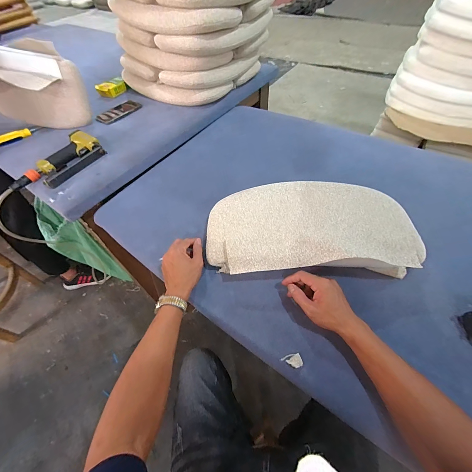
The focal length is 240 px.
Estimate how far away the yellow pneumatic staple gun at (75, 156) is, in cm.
69.8
